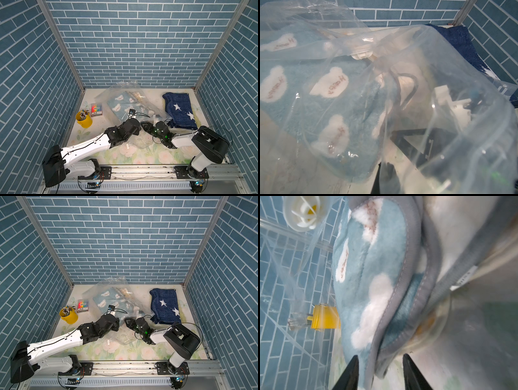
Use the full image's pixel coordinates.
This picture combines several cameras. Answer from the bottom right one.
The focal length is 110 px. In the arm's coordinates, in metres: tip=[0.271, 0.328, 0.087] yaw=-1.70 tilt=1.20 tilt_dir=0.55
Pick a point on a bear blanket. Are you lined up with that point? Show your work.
Bear blanket: at (372, 271)
Going straight down, the gripper lands at: (429, 352)
Error right in the picture ≈ 0.012 m, after correcting for the viewing angle (in raw pixels, the point is left of the landing spot)
Error up in the picture ≈ 0.069 m
Picture right, in the arm's axes = (cos(yaw), sin(yaw)) = (cos(-1.70), sin(-1.70)) = (-0.129, -0.992)
Picture up, in the arm's axes = (-sin(yaw), cos(yaw)) = (0.992, -0.129)
Move = error right × picture right + error up × picture up = 0.012 × (-0.129, -0.992) + 0.069 × (0.992, -0.129) = (0.067, -0.021) m
New position = tip + move = (0.271, 0.328) + (0.067, -0.021) = (0.338, 0.307) m
Length of the move = √(0.067² + (-0.021)²) = 0.070 m
Lined up (within 0.02 m)? 0.070 ≥ 0.02, so no
